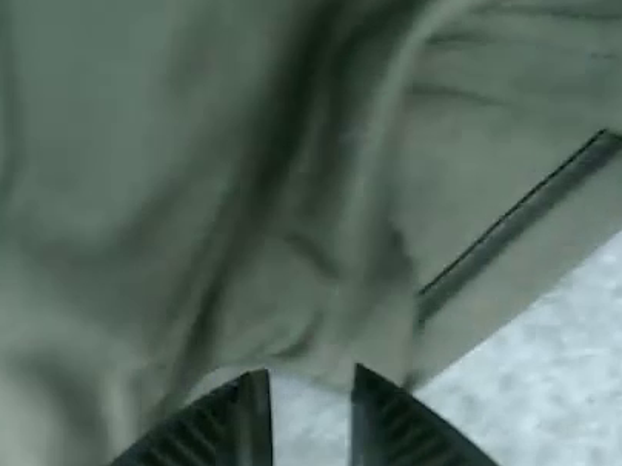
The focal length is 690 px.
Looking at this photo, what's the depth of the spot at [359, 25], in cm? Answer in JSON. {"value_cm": 14}
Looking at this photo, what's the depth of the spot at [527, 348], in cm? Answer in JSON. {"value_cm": 16}
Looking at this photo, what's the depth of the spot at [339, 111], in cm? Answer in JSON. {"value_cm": 14}
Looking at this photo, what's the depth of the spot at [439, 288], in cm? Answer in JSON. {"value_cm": 15}
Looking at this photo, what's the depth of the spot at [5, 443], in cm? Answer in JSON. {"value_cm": 15}
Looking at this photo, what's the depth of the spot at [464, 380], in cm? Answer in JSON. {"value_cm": 16}
